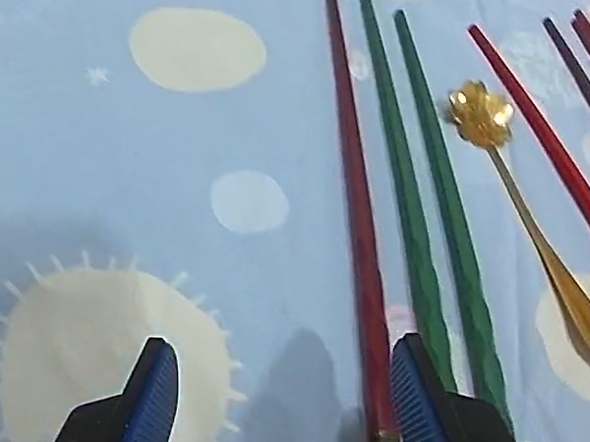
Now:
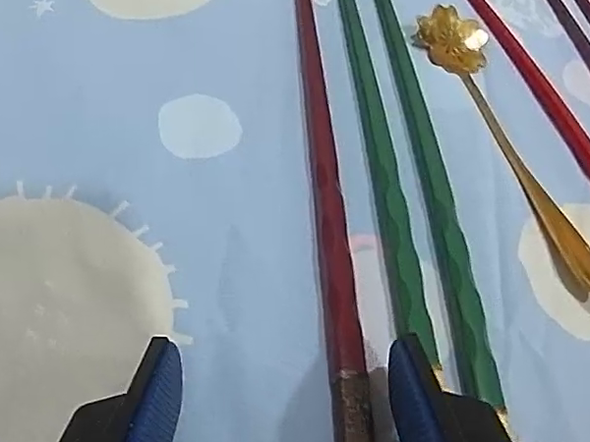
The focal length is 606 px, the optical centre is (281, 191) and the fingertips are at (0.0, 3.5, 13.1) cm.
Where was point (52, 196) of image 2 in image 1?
[116, 268]
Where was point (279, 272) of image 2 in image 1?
[324, 341]
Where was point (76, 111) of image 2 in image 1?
[134, 183]
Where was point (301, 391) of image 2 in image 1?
out of view
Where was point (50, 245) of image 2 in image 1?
[116, 312]
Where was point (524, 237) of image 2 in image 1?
[541, 305]
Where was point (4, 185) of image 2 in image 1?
[70, 254]
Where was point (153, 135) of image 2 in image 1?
[207, 208]
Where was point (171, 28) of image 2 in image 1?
[220, 101]
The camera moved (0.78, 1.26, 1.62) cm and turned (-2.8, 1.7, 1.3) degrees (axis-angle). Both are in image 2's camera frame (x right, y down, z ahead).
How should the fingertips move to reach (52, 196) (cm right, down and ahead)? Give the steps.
Match in image 1: (116, 268)
Lens distortion: too large to triangulate
Depth by eye ≈ 14.7 cm
Right of the camera ≈ -5.9 cm
Down from the camera ≈ 0.1 cm
From the fingertips = (right, down, depth) − fingertips = (-5.9, 0.1, 14.7) − (0.0, 3.5, 13.1) = (-5.9, -3.4, 1.6) cm
Would closing now pinch that exact spot? no
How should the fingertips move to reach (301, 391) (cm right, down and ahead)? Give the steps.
Match in image 1: out of view, so can't triangulate
Depth by eye ≈ 12.7 cm
Right of the camera ≈ 0.4 cm
Down from the camera ≈ 4.4 cm
From the fingertips = (right, down, depth) − fingertips = (0.4, 4.4, 12.7) − (0.0, 3.5, 13.1) = (0.4, 0.9, -0.4) cm
Would closing now pinch that exact spot? yes
